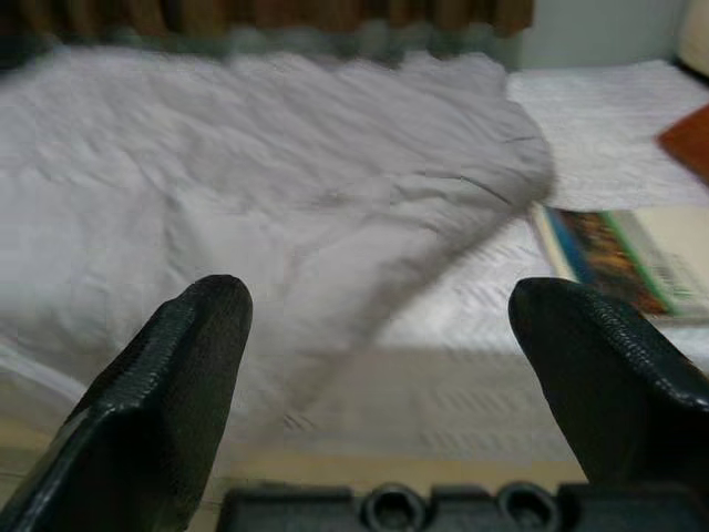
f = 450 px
As for pixel (27, 297) and pixel (454, 131), the farther away is pixel (454, 131).
In terms of distance to the camera, between pixel (50, 108) and pixel (367, 319) the larger belongs to pixel (50, 108).
Between pixel (450, 226) and pixel (687, 183), the object deeper in the scene is pixel (687, 183).
